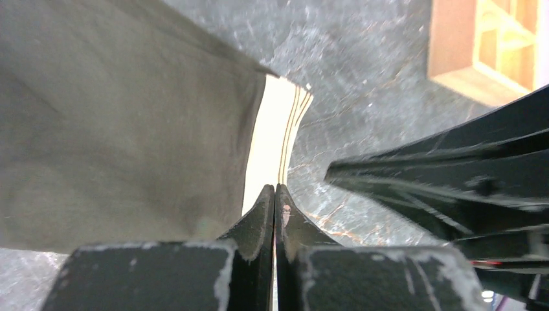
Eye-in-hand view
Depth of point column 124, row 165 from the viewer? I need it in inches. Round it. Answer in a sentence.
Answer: In this image, the depth of point column 124, row 165 is roughly 7 in.
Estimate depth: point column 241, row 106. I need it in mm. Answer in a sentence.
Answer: From the lens, point column 241, row 106 is about 223 mm away.
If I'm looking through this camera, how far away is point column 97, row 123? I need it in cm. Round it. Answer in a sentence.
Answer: Along the camera's viewing axis, point column 97, row 123 is 18 cm out.
